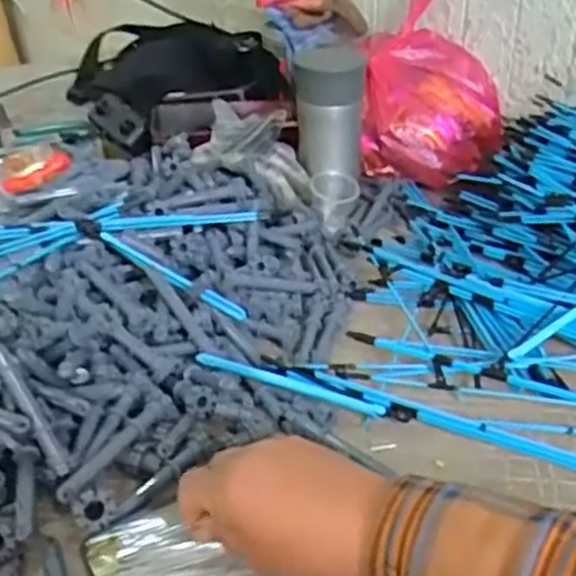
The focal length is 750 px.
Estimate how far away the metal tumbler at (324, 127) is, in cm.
78.3
